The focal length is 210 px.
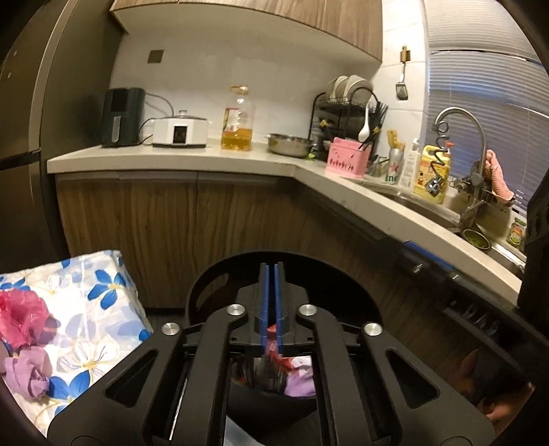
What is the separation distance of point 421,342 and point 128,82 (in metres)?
1.586

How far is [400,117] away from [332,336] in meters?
1.156

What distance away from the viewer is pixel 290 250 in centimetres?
80.3

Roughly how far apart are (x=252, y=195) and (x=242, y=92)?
552mm

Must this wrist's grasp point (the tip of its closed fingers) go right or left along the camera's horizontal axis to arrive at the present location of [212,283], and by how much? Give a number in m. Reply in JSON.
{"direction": "left", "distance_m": 0.084}

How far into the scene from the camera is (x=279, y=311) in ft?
0.269

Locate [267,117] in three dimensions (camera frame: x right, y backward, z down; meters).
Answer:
(-0.031, -1.170, -0.615)

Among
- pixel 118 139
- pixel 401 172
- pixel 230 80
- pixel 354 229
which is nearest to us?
pixel 354 229

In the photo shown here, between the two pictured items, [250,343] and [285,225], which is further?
[285,225]

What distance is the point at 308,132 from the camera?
129.2 cm

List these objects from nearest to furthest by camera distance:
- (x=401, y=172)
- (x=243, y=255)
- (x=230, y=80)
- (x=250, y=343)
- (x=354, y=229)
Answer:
(x=250, y=343), (x=243, y=255), (x=354, y=229), (x=401, y=172), (x=230, y=80)

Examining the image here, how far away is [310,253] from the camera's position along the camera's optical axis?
2.195ft

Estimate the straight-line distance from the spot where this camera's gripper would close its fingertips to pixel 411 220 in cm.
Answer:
28.9

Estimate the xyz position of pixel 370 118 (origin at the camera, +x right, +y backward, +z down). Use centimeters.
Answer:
(53.3, -95.7, -54.3)

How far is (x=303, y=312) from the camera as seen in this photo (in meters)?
0.077

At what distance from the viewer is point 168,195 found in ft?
2.122

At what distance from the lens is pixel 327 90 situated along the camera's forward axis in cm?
102.7

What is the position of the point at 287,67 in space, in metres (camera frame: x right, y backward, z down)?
(0.097, -1.068, -0.952)

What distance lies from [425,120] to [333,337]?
1.101 meters

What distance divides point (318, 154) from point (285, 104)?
15.03 inches

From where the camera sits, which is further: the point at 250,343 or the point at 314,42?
the point at 314,42

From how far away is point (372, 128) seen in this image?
0.969 m

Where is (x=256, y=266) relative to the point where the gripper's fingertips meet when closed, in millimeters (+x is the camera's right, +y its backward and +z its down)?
(-23, -176, 37)

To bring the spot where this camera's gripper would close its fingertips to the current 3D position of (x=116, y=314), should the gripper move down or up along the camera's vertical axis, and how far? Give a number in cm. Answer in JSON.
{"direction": "down", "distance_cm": 10.4}

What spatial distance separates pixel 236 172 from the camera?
0.685m

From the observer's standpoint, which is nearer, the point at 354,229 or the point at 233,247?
the point at 354,229

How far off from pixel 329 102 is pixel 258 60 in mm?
498
